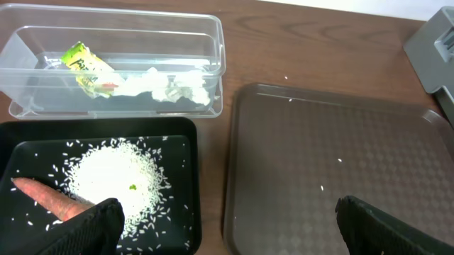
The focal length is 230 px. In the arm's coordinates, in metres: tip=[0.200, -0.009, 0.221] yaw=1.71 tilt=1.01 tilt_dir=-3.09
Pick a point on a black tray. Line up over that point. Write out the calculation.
Black tray: pixel (29, 137)
Spot straight below the gripper: (203, 248)
Error right in the image ≈ -0.260 m
Error up in the image ≈ 0.138 m
Image right, in the arm's axes = (cos(yaw), sin(yaw)) = (cos(1.71), sin(1.71)) = (-0.139, 0.990)
Image up, in the arm's axes = (-sin(yaw), cos(yaw)) = (-0.990, -0.139)
Move = error right * image right + error up * image up = -0.260 * (-0.139, 0.990) + 0.138 * (-0.990, -0.139) = (-0.100, -0.277) m
Target = tip + move = (0.200, -0.009) + (-0.100, -0.277) = (0.100, -0.286) m
Distance to move = sqrt((-0.100)^2 + (-0.277)^2) = 0.294 m
Lined up before moving (within 0.02 m)? 0.294 >= 0.02, so no
